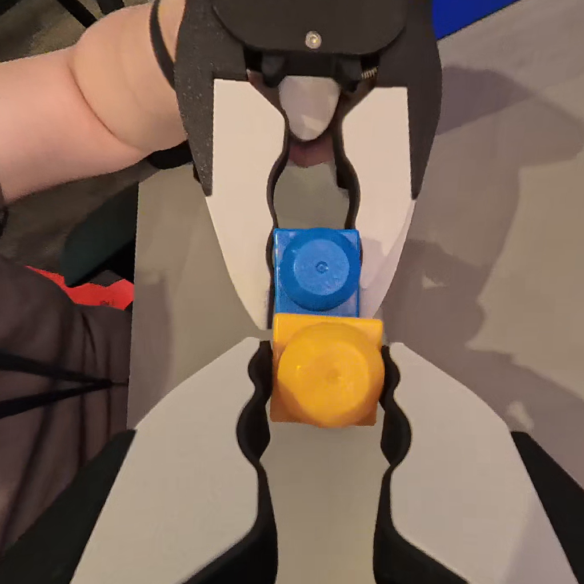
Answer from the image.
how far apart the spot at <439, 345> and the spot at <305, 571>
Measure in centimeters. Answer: The vector from the spot at <439, 345> to the spot at <305, 571> has a length of 17.0 cm.
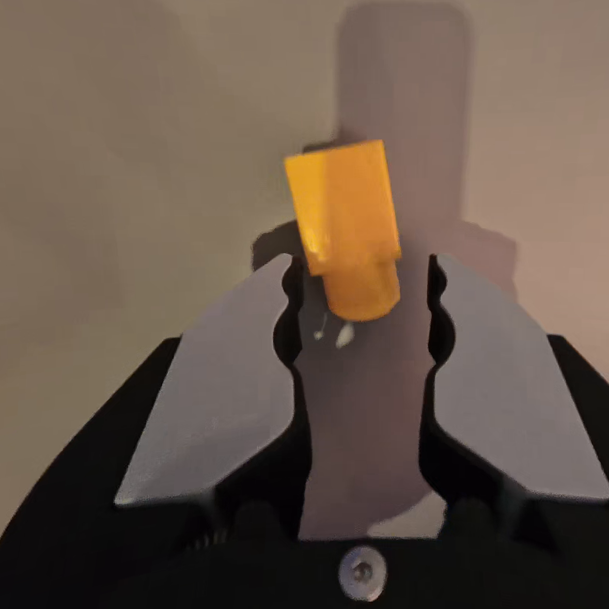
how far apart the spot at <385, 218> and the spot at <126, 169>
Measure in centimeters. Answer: The vector from the spot at <385, 218> to the spot at <126, 169> has a length of 10.3 cm.
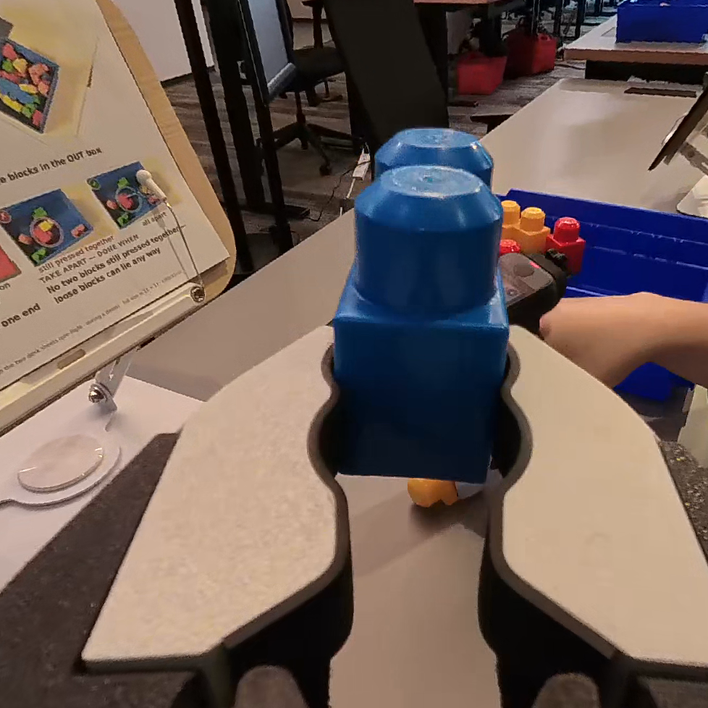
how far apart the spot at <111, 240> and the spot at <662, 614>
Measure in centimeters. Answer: The vector from the spot at <111, 240> to the spot at <662, 614> has a length of 42.5 cm.
